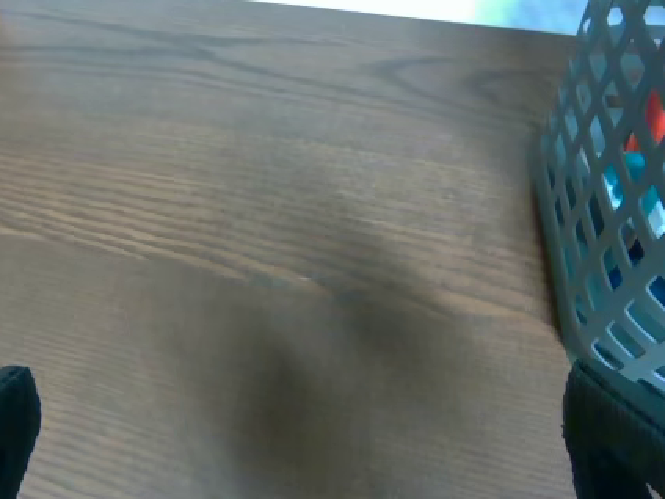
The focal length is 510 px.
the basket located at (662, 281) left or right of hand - Right
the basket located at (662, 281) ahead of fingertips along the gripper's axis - 11.8 cm
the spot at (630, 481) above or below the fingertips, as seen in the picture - Below
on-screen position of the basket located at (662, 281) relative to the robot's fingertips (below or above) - Above
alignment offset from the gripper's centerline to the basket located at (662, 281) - Right by 17.2 cm, down by 5.2 cm
